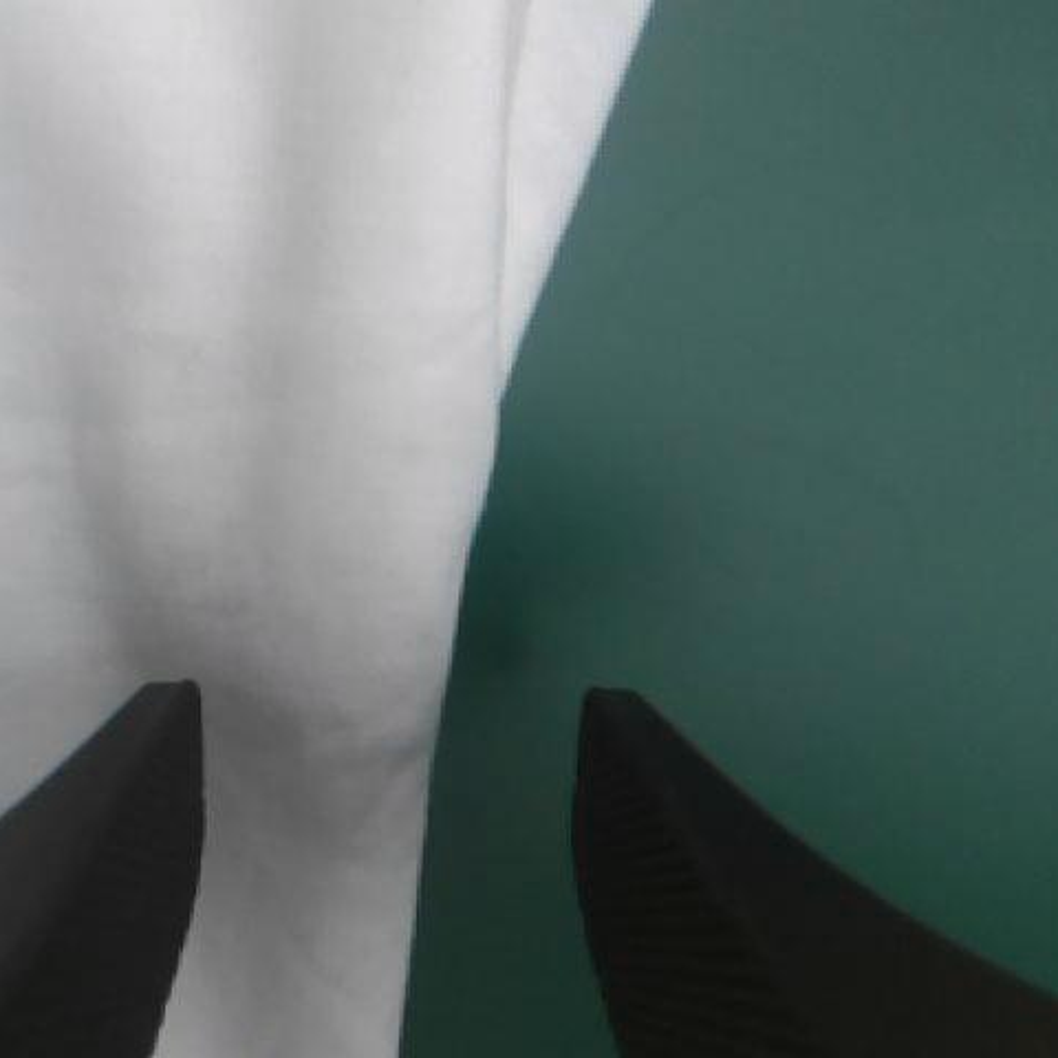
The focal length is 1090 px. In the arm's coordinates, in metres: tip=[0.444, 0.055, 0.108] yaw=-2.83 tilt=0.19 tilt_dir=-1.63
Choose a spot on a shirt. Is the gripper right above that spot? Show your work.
Shirt: pixel (120, 375)
Where the gripper would land: (376, 685)
Gap right in the image ≈ -0.030 m
Gap up in the image ≈ 0.042 m
Image right, in the arm's axes = (cos(yaw), sin(yaw)) = (cos(-2.83), sin(-2.83)) = (-0.952, -0.307)
Image up, in the arm's axes = (-sin(yaw), cos(yaw)) = (0.307, -0.952)
Move = gap right * image right + gap up * image up = -0.030 * (-0.952, -0.307) + 0.042 * (0.307, -0.952) = (0.041, -0.031) m
Goal = tip + move = (0.444, 0.055) + (0.041, -0.031) = (0.485, 0.024) m
Length of the move = sqrt(0.041^2 + (-0.031)^2) = 0.051 m
Lined up (within 0.02 m)? 0.051 >= 0.02, so no
